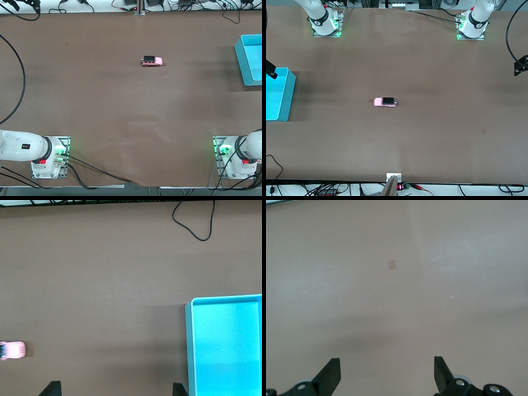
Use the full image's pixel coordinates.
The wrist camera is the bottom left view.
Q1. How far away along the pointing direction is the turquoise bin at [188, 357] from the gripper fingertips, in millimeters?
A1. Close to 377 mm.

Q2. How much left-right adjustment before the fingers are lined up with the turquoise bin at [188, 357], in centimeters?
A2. That's 18.3 cm to the right.

